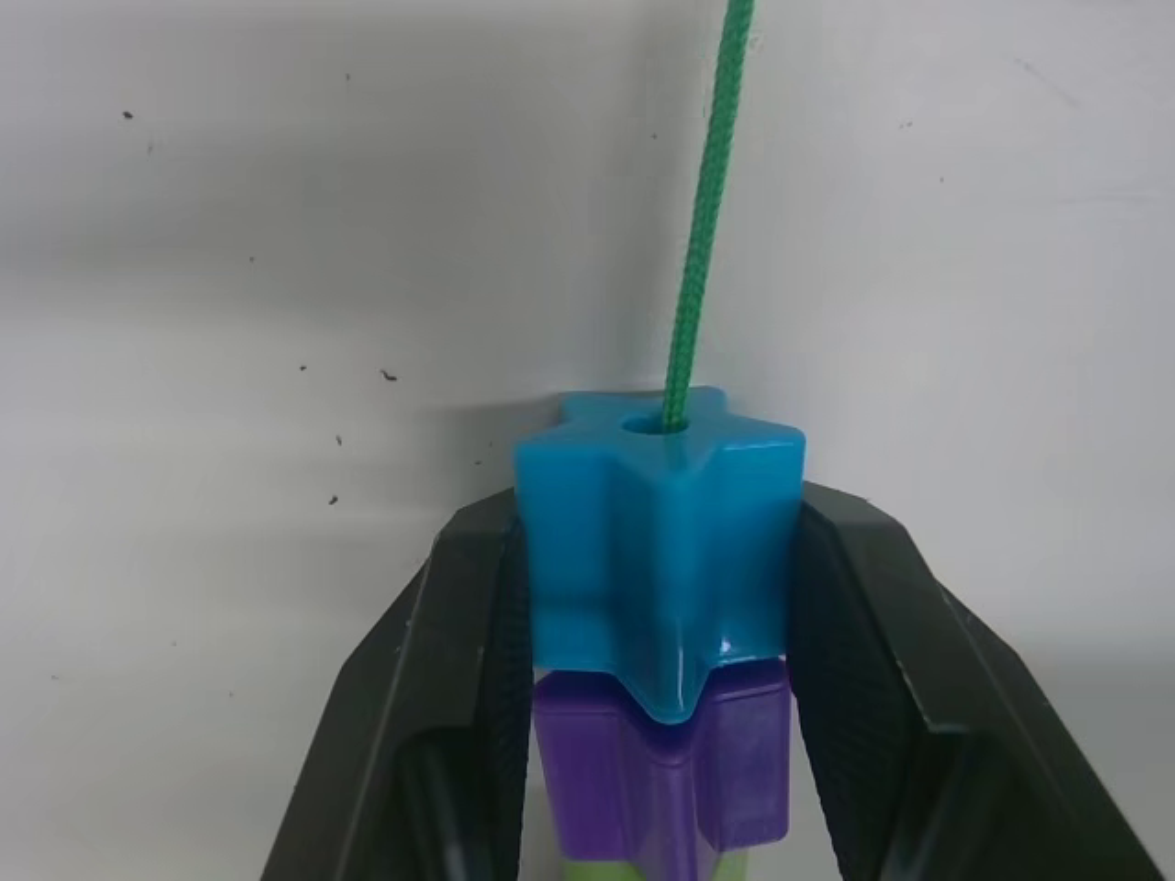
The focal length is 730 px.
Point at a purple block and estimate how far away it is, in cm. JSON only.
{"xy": [665, 769], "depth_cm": 9.0}
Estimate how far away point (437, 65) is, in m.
0.086
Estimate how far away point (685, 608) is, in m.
0.079
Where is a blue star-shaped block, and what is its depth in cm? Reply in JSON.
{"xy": [658, 536], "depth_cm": 7.6}
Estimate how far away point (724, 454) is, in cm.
7.9
